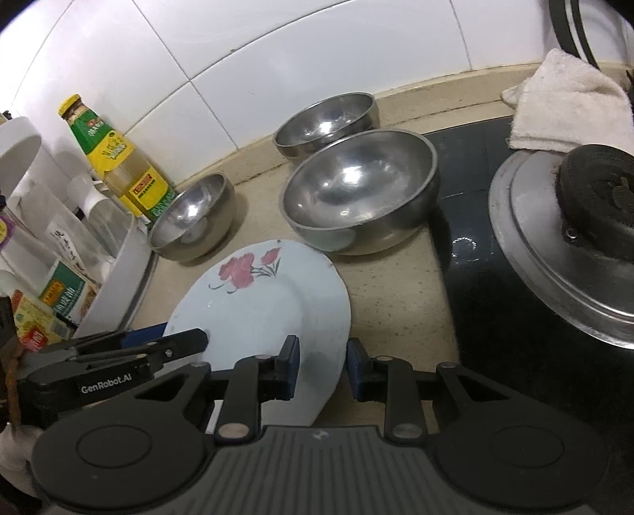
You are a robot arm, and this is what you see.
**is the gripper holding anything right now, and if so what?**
Nothing, the jaws are open and empty

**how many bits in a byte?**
8 bits

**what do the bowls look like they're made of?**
They look like stainless steel or a similar shiny metal.

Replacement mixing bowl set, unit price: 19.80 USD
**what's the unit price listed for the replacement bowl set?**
19.80 USD

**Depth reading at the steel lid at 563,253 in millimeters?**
128

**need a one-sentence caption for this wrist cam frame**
A robot gripper faces a floral plate and three metal bowls on a kitchen counter beside a black stove.

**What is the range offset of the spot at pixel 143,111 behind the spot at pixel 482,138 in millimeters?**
81

